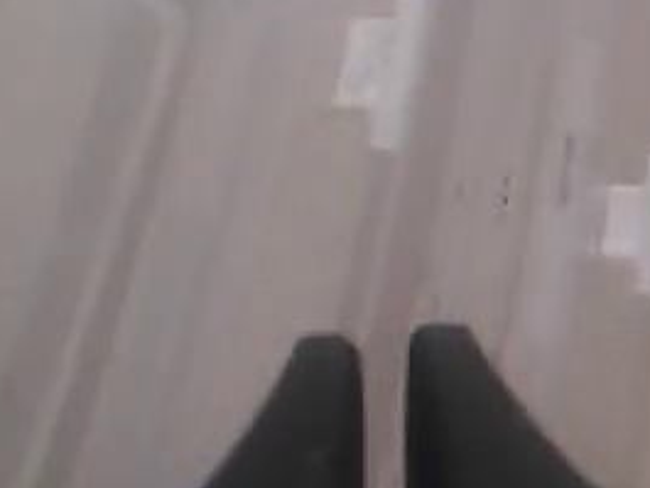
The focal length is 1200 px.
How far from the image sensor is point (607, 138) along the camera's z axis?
11.11 inches

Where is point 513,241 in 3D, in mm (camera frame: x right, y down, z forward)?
(45, -1, 287)

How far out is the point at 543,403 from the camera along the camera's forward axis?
27.0 cm

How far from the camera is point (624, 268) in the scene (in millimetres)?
270

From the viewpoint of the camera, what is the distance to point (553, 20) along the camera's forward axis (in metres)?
0.300

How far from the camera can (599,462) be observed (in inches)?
10.17

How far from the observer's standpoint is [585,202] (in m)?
0.280

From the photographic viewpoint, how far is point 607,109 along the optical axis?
285 mm

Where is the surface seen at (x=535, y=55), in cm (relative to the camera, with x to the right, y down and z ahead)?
(5.3, -4.8, 30.0)

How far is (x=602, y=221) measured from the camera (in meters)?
0.276

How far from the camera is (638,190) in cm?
27.3
